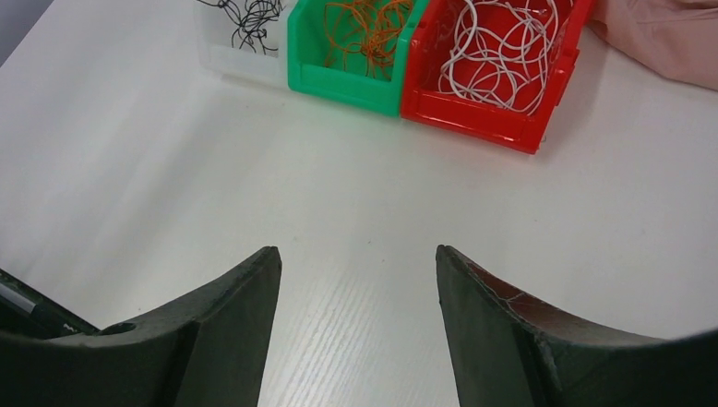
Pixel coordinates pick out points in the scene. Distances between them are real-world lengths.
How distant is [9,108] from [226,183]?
382mm

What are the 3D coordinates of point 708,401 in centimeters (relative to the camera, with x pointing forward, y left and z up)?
(3.7, -3.3, -1.8)

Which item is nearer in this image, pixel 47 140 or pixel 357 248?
pixel 357 248

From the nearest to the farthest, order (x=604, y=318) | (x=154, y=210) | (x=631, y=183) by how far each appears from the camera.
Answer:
1. (x=604, y=318)
2. (x=631, y=183)
3. (x=154, y=210)

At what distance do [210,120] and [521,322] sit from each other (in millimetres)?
436

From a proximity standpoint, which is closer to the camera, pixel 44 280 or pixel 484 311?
pixel 484 311

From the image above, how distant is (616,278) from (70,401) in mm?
335

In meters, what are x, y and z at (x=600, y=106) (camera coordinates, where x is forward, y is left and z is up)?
(0.345, -0.210, 0.084)

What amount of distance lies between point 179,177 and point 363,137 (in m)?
0.20

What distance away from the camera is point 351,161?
384 millimetres

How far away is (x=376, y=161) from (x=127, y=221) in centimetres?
27.3

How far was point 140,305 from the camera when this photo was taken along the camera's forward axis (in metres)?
0.38

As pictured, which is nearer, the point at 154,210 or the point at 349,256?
the point at 349,256

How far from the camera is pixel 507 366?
3.04 inches

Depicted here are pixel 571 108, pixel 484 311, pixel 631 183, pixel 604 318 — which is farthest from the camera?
pixel 571 108

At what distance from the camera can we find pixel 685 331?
0.886ft

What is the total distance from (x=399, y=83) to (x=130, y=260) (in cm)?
31.7

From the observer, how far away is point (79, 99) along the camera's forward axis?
0.52 meters

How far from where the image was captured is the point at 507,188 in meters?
0.34

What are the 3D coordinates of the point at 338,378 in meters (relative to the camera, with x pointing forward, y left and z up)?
(0.313, 0.016, -0.139)

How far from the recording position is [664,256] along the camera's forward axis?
0.952 feet

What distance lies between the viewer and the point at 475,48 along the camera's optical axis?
389mm

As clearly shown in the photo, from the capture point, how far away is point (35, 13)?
0.64 meters
